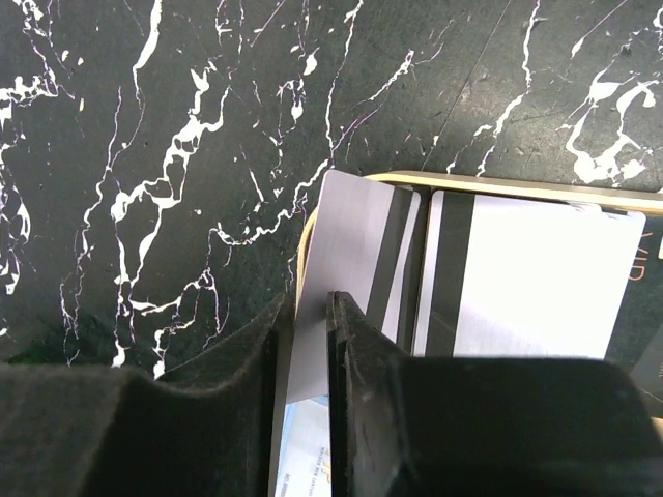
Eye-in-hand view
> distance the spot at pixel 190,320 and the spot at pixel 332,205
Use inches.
7 inches
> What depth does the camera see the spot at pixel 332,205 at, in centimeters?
12 centimeters
